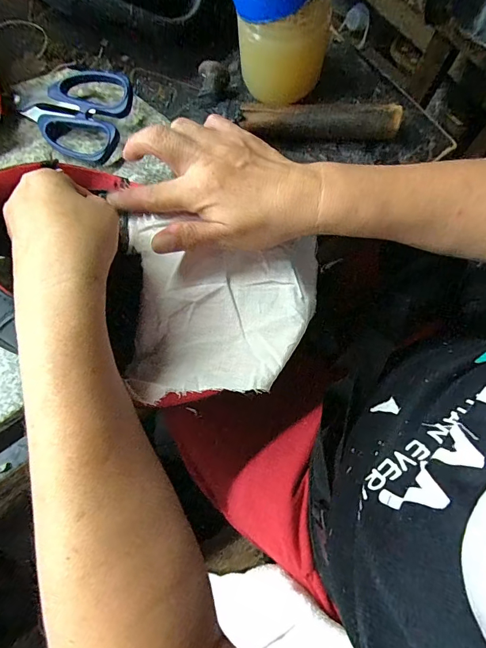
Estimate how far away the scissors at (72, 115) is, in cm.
34.1
